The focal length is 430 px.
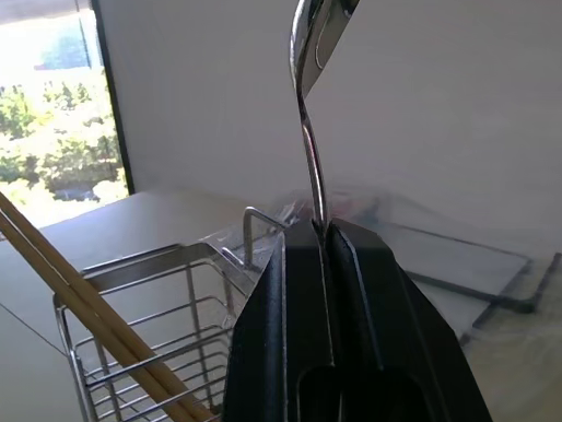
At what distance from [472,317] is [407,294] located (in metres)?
0.356

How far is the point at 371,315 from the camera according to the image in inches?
2.54

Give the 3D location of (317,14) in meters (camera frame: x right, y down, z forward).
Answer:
(0.008, -0.043, 0.094)

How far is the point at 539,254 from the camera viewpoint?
462mm

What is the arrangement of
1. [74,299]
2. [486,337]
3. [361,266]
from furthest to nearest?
[486,337] > [74,299] > [361,266]

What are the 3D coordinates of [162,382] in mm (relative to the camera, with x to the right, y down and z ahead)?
(-60, 87, 215)

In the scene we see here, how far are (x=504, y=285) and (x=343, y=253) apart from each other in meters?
0.400

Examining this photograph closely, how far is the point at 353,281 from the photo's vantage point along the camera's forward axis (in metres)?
0.071

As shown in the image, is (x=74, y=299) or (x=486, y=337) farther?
(x=486, y=337)

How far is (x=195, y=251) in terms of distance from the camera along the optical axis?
9.53 inches

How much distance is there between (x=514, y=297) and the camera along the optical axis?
40.2 cm

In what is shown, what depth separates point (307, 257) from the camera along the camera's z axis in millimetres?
76

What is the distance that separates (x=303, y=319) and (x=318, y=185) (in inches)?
2.60

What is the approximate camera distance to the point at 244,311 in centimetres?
6.9

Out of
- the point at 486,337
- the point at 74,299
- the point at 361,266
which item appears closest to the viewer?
the point at 361,266

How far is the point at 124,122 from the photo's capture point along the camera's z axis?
3.630ft

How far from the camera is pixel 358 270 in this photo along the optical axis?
0.071m

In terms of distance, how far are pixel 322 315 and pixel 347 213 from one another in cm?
50.8

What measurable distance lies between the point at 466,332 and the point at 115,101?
101.2 cm

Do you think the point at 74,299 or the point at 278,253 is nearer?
the point at 278,253

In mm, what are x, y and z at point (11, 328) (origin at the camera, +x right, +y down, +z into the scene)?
(-279, 122, 430)
